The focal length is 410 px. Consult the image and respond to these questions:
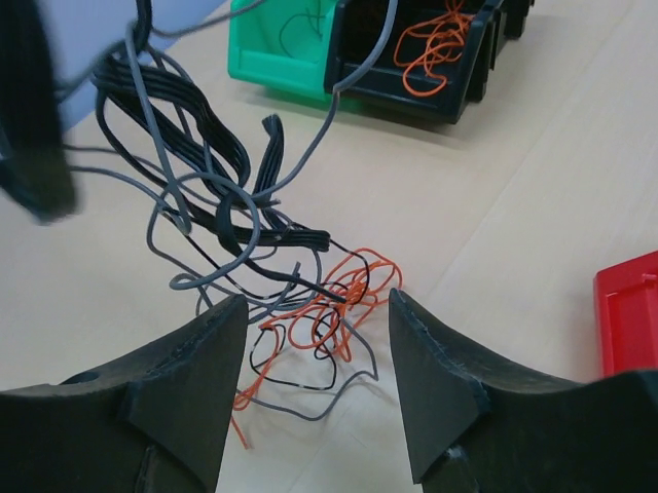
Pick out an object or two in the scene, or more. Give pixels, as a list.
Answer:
- black bin [432,51]
- black ribbon [195,113]

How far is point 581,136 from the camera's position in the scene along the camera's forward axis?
28.9 centimetres

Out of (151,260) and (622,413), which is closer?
(622,413)

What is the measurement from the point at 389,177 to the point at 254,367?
0.173 m

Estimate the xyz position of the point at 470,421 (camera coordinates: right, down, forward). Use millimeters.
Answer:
(22, 27, 62)

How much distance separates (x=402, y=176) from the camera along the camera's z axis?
31.5 cm

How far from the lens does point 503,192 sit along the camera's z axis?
282 mm

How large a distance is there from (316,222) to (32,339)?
0.253 m

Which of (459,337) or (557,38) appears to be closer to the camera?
(459,337)

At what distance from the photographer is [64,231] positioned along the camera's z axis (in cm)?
39.6

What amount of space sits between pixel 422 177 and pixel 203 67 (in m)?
0.343

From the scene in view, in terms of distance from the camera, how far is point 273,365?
0.259 metres

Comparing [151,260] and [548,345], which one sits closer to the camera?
[548,345]

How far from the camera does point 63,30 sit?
50.0 centimetres

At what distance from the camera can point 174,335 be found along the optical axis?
0.101 meters

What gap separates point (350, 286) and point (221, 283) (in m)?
0.101

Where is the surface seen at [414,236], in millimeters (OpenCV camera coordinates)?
(58, -9, 282)

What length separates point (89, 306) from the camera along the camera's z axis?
1.088 feet
